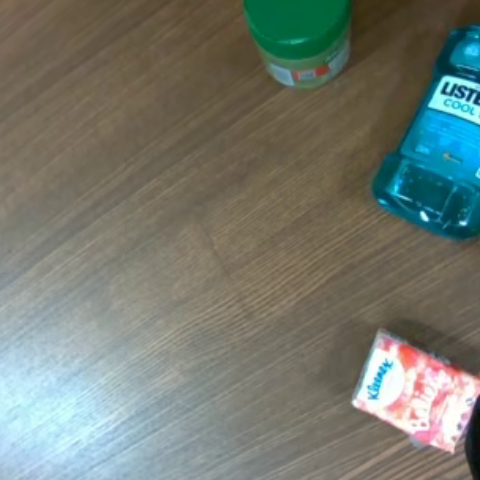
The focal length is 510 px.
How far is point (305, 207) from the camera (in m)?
0.39
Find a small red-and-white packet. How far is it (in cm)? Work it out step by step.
Location: (417, 393)
Edge pixels: (400, 428), (434, 357)
Size in the image = √((434 - 400)² + (428 - 357)²) = 79 px
Physical size ≈ 5.0 cm
Distance = focal length · physical size / size in the image = 510 · 5.0 / 79 = 32.3 cm
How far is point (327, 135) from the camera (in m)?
0.39
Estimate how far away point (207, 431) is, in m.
0.39
